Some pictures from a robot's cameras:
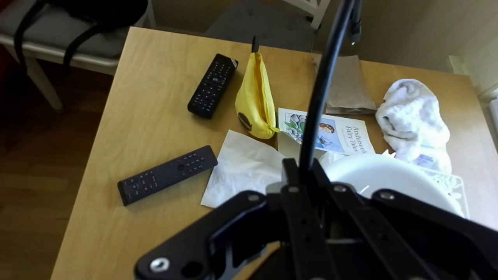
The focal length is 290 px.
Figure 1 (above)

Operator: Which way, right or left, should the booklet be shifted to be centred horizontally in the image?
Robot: left
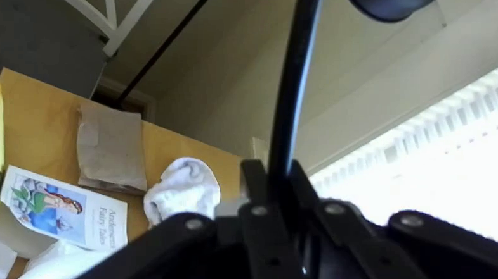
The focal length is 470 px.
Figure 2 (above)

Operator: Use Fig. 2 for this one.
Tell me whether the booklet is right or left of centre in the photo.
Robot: left
